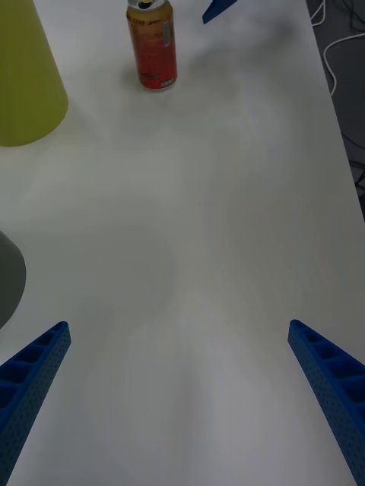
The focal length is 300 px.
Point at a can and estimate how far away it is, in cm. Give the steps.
Location: (153, 45)
Edges: (133, 45), (174, 43)
Size in the image = sqrt((174 - 133)^2 + (45 - 43)^2) = 41 px
True size ≈ 6.1 cm
Depth = focal length * true size / size in the image = 300 * 6.1 / 41 = 44.6 cm
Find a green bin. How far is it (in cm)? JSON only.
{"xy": [23, 76], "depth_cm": 37.0}
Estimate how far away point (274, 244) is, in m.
0.369
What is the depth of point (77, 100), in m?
0.493
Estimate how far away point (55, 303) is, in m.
0.359
